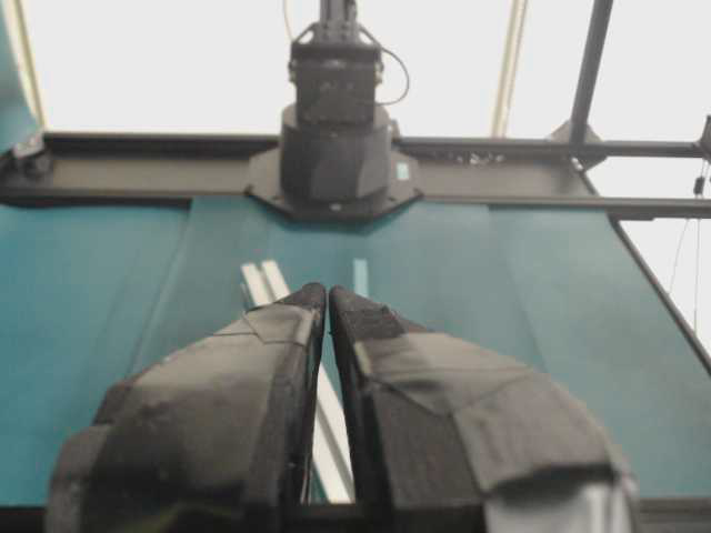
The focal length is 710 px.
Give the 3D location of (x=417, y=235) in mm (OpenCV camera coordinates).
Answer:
(80, -28, 761)

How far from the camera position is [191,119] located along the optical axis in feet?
3.550

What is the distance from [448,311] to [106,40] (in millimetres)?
687

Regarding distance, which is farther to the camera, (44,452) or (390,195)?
(390,195)

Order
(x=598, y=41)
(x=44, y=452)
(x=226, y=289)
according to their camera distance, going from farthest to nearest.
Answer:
(x=598, y=41)
(x=226, y=289)
(x=44, y=452)

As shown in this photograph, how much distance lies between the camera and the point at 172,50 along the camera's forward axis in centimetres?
102.6

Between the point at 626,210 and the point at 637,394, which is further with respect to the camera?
the point at 626,210

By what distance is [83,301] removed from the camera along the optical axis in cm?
64.8

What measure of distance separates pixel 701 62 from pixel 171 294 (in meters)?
0.834

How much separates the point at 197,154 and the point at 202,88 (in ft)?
0.552

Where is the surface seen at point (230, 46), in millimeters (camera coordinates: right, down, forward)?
(-161, -312, 1019)

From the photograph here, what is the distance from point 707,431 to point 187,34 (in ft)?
2.724

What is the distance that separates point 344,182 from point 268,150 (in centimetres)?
19.9

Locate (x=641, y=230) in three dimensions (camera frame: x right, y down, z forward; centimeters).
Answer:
(36.1, -3.8, 85.1)

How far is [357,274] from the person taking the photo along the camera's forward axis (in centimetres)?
68.6

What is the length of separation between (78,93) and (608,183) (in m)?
0.782

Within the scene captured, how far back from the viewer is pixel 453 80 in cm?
104.4

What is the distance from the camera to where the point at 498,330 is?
616mm

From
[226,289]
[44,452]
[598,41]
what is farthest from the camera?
[598,41]

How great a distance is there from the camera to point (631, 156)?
981mm

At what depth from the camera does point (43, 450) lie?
48.8 cm

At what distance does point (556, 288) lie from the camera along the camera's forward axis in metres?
0.694

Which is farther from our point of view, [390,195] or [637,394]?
[390,195]
